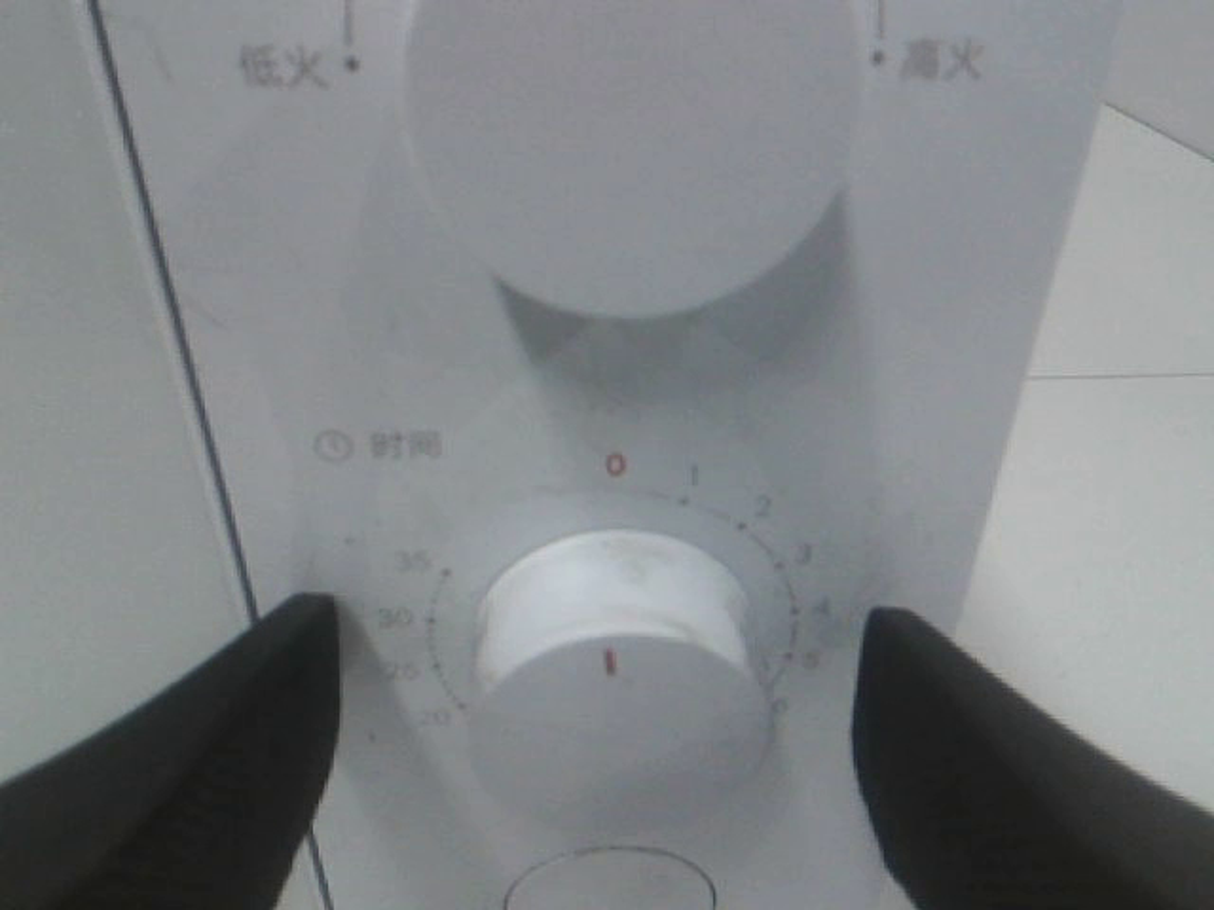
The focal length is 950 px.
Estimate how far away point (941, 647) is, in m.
0.104
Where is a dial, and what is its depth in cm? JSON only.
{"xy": [621, 711], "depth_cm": 11.0}
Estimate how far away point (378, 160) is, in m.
0.092
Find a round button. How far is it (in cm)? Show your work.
Location: (630, 156)
Edge pixels: (412, 158), (846, 158)
Size in pixels = 846 - 412 = 434 px
Physical size ~ 3.5 cm
Distance = focal length * physical size / size in pixels = 950 * 3.5 / 434 = 7.7 cm
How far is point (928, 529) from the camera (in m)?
0.119
